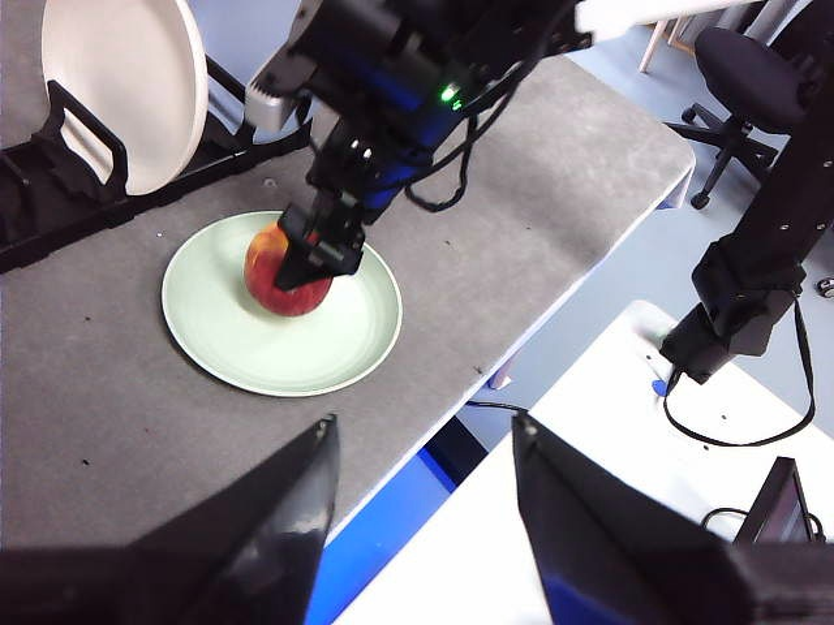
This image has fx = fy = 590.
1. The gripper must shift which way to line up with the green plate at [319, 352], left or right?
Left.
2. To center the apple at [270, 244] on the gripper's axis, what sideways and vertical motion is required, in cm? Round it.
12 centimeters left, 4 centimeters down.
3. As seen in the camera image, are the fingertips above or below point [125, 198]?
Below.
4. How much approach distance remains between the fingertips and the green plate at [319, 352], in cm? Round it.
35 centimeters.
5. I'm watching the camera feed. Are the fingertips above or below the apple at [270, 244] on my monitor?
Below.
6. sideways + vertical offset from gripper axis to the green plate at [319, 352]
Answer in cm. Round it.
9 centimeters left, 14 centimeters down.
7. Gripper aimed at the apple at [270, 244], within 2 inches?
No.
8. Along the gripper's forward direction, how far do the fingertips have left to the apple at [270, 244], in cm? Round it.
35 centimeters.
